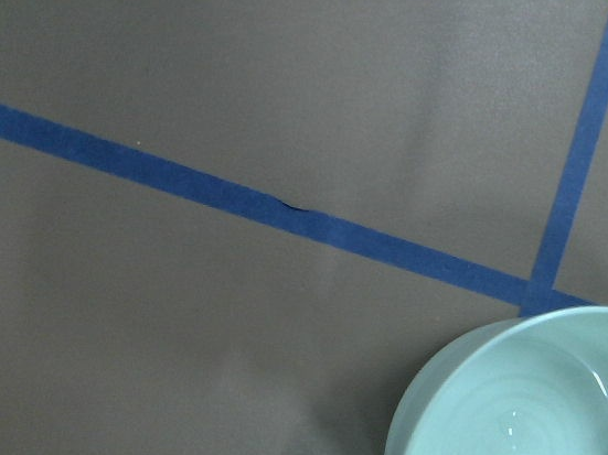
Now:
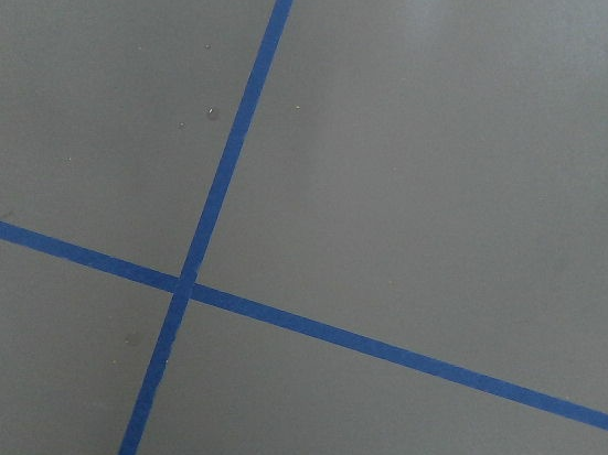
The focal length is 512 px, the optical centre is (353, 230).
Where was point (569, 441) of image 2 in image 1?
[149, 231]
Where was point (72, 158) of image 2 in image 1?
out of view
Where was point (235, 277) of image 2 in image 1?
out of view
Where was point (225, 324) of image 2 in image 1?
out of view
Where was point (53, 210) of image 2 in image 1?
out of view
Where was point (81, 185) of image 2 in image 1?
out of view
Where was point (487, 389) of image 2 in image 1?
out of view
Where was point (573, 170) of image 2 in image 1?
out of view
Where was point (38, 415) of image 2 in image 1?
out of view
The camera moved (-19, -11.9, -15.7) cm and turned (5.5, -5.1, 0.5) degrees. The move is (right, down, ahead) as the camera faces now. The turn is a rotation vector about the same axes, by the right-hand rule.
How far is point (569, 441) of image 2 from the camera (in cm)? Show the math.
Match in image 1: (149, 231)
Lens distortion: small
Without the rotation = (149, 231) rotated by (-5.5, 5.1, -0.5) degrees = (200, 281)
Disparity in x = 200 - 569 = -369 px
Pixels from centre = 200 - 353 = -153 px
Depth = (focal length * move right - pixels from centre * move ahead) / disparity = (512 * (-19) - (-153) * (-15.7)) / (-369) = (-9728 - 2402.1) / (-369) = -12130.1 / (-369) = 32.9 cm
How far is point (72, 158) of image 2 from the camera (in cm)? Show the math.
Match in image 1: out of view, so can't triangulate
Depth by eye ≈ 31.4 cm
